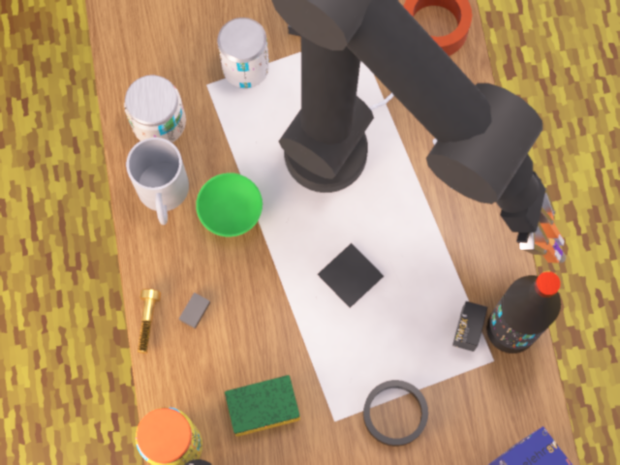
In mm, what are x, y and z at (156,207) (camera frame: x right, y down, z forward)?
(-225, -36, 1798)

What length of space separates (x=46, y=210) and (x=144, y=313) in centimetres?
103.1

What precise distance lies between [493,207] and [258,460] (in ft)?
1.723

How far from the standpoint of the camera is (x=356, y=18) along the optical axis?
132.4cm

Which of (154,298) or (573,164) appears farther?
(573,164)

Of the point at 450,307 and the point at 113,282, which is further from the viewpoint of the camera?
the point at 113,282

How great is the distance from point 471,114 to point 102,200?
1.523 m

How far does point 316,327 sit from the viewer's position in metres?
1.840

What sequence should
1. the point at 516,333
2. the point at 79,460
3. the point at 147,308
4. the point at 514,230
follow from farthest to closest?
the point at 79,460, the point at 147,308, the point at 516,333, the point at 514,230

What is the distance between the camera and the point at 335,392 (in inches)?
71.39

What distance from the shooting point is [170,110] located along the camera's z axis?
1.830 metres

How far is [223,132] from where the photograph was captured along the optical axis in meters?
1.925

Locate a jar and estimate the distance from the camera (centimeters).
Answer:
[168,438], 165.4 centimeters

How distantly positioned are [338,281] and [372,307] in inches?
2.54

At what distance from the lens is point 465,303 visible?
1.798 metres

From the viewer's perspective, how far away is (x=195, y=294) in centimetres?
184.0

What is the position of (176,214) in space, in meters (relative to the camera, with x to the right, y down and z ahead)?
(-0.205, -0.028, 1.889)

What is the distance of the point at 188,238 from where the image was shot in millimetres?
1879

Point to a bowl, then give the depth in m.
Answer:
(229, 204), 1.887 m
